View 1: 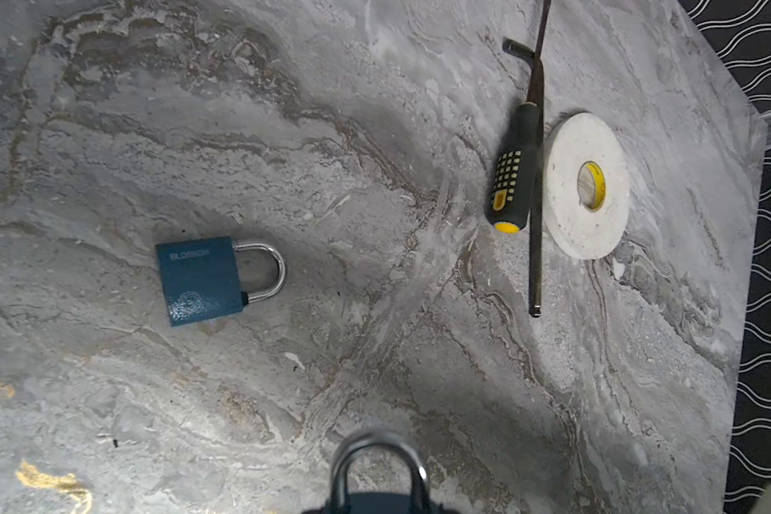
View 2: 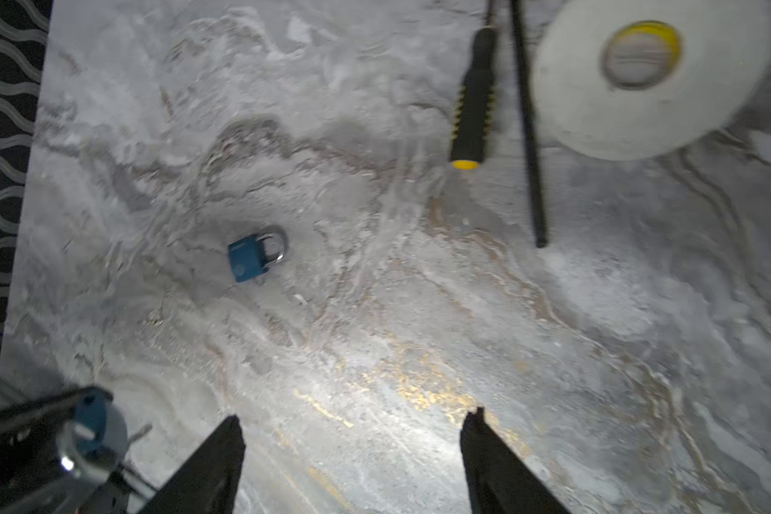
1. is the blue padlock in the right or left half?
left
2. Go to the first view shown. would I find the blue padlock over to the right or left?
left
